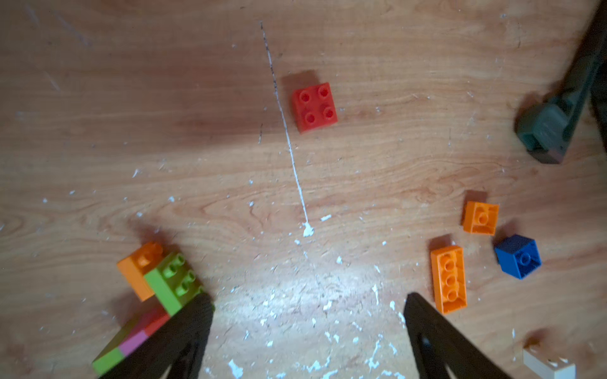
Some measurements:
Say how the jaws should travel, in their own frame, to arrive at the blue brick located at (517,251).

0.226 m right, then 0.076 m down, then 0.110 m forward.

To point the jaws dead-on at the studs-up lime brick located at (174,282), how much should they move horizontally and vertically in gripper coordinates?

0.102 m left, then 0.049 m down.

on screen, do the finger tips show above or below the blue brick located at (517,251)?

Below.

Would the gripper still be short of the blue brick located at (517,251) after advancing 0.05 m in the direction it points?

Yes.

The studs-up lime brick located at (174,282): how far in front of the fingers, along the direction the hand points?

0.051 m.

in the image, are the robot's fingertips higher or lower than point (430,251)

Lower.

